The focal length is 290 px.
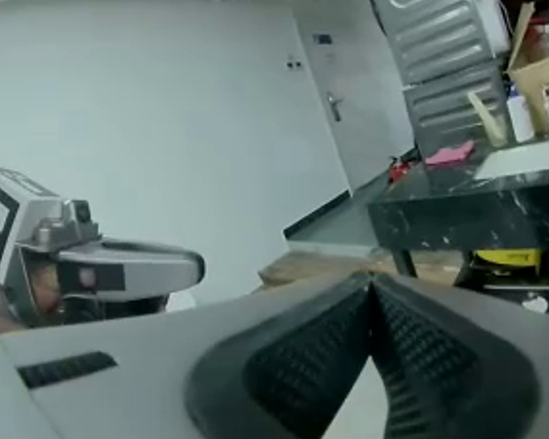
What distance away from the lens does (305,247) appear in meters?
2.381

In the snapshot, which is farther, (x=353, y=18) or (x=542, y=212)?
(x=353, y=18)

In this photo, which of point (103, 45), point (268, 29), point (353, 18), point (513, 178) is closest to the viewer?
point (513, 178)

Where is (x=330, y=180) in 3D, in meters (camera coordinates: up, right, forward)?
(0.386, 0.550, 2.892)

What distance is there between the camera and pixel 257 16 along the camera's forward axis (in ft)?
7.843

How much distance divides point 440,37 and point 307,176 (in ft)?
6.161

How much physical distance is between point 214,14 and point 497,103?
2.364m

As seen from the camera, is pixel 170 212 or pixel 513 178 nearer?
pixel 513 178

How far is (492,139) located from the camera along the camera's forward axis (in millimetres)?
756

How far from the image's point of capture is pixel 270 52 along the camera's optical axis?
2.489m

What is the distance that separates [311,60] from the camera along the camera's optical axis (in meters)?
2.743

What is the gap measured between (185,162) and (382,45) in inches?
109.72

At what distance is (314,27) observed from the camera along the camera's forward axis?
2.765 metres

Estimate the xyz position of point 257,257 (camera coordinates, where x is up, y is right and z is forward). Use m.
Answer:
(-0.299, -0.140, 2.461)

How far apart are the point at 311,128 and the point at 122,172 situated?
1.698 metres

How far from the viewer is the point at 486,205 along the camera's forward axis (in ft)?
1.673

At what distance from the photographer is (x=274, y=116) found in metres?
2.537

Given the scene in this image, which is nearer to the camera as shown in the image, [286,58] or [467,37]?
[467,37]

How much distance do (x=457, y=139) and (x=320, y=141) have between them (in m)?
1.797

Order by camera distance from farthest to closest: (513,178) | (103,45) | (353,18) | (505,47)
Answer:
(353,18)
(103,45)
(505,47)
(513,178)

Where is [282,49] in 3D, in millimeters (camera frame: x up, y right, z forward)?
(1638, -2, 2554)

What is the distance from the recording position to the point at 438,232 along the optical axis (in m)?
0.642

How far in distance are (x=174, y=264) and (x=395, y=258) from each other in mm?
727
